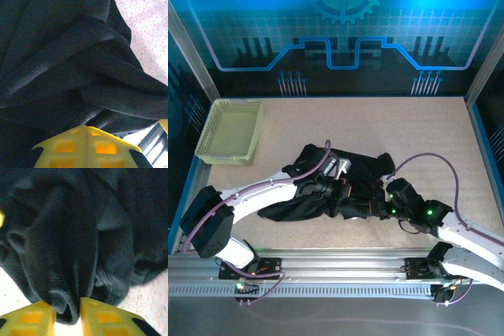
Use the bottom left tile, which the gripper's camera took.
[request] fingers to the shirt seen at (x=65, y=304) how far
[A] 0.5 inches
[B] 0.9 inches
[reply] [A]
